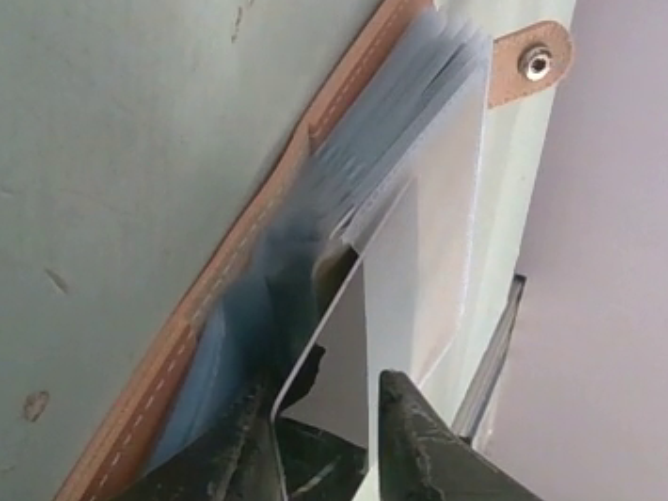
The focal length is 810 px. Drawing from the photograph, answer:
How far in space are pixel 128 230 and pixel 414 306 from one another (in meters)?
0.085

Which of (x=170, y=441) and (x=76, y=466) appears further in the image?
(x=170, y=441)

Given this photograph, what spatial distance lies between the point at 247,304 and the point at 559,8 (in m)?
0.399

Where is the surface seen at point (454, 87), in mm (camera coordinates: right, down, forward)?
(22, -30, 152)

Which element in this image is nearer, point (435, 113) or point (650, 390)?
point (435, 113)

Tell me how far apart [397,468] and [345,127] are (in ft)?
0.223

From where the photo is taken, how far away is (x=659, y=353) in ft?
2.247

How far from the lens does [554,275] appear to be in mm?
695

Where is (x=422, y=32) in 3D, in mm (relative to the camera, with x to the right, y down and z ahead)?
(18, -43, 163)

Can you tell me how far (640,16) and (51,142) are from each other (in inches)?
23.22

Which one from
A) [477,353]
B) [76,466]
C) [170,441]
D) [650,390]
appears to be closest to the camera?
[76,466]

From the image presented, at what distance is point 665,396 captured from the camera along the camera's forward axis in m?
0.697

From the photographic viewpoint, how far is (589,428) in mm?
736

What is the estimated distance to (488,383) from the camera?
24.62 inches

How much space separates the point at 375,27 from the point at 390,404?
74 millimetres

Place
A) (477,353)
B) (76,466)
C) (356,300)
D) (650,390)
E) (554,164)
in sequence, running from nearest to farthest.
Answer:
1. (76,466)
2. (356,300)
3. (477,353)
4. (554,164)
5. (650,390)

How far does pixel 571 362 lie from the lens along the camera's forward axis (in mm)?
720

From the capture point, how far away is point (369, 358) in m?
0.155

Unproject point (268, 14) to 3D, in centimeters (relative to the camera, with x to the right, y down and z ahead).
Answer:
(-1.0, -3.4, 11.9)

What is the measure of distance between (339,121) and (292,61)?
1.9cm

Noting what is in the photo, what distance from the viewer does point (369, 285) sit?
0.144 meters

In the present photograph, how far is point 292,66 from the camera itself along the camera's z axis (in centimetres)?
13.3
